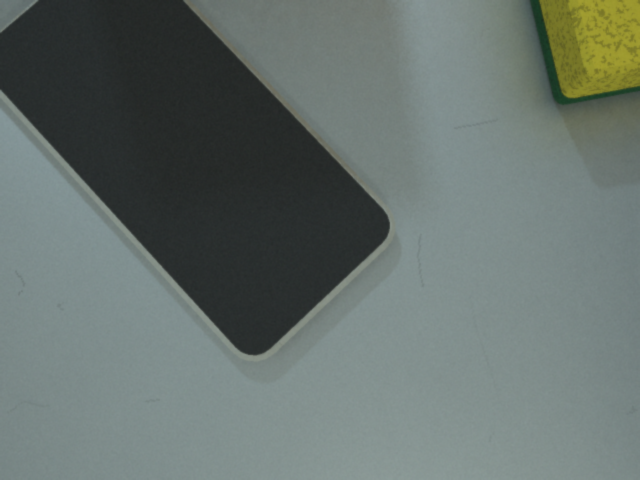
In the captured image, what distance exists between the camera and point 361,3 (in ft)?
0.73

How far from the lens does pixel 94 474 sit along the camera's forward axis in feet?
0.67

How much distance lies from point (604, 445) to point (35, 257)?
0.656 feet

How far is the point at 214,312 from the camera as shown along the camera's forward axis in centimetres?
20.1

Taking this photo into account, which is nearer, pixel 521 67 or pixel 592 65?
pixel 592 65

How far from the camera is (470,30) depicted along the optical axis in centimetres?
22.0

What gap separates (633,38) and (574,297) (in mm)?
84

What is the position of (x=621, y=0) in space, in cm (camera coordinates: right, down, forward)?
(9.3, -7.4, 19.2)

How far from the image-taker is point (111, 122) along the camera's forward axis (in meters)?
0.21

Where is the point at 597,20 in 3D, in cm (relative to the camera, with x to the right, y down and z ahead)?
(8.5, -6.7, 19.1)

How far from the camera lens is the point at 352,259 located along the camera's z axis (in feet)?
0.67

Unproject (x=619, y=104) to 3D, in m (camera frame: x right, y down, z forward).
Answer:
(0.105, -0.047, 0.218)

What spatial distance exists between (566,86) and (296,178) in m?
0.09

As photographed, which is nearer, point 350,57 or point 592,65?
point 592,65

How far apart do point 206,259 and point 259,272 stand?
0.70 inches

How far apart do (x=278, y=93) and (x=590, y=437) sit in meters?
0.15

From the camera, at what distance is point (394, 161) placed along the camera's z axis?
215mm

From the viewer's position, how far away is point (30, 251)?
21.1 centimetres

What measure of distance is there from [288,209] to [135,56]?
74 mm

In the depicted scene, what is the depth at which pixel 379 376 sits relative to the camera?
20.7 centimetres

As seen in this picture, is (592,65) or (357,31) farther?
(357,31)
